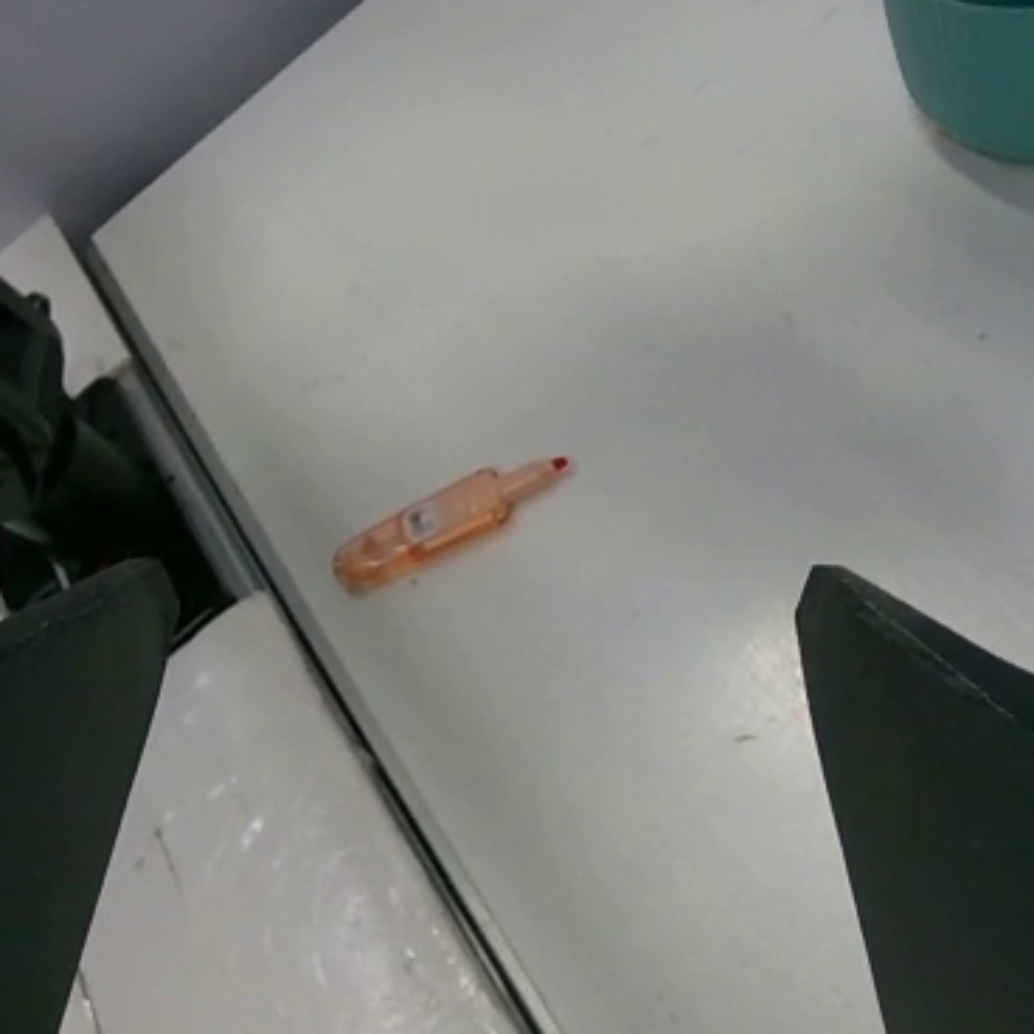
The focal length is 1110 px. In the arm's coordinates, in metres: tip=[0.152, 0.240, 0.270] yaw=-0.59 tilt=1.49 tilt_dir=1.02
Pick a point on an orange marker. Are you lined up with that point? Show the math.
Orange marker: at (470, 509)
Spot straight below the gripper: (855, 940)
Offset right in the picture ≈ -0.129 m
Offset up in the picture ≈ 0.177 m
Picture right, in the arm's axes = (cos(yaw), sin(yaw)) = (cos(-0.59), sin(-0.59)) = (0.831, -0.556)
Picture up, in the arm's axes = (-sin(yaw), cos(yaw)) = (0.556, 0.831)
Move = offset right · picture right + offset up · picture up = -0.129 · (0.831, -0.556) + 0.177 · (0.556, 0.831) = (-0.009, 0.219) m
Goal = tip + move = (0.152, 0.240) + (-0.009, 0.219) = (0.143, 0.459) m
Distance to move = √((-0.009)² + 0.219²) = 0.219 m
Lined up (within 0.02 m)? 0.219 ≥ 0.02, so no
